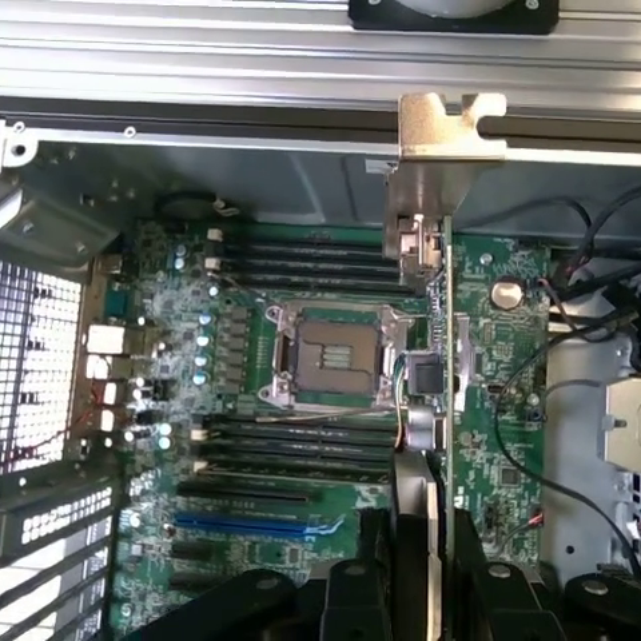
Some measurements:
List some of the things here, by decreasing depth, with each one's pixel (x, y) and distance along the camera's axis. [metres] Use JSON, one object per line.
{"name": "green motherboard", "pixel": [261, 434], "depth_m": 0.357}
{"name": "black cable", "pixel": [219, 207], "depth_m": 0.352}
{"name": "black cable", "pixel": [537, 521], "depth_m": 0.332}
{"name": "black cable", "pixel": [572, 203], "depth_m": 0.279}

